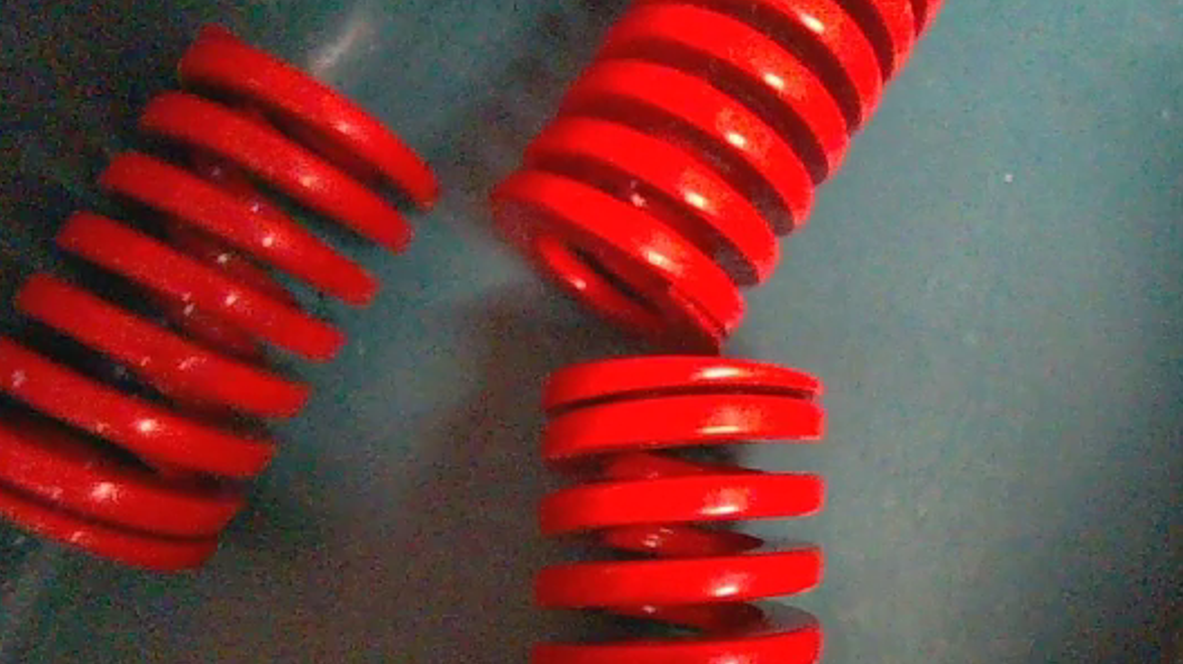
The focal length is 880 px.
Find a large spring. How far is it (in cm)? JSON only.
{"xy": [755, 48], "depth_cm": 8.2}
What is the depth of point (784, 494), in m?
0.085
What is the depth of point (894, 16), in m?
0.089
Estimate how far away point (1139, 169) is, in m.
0.114
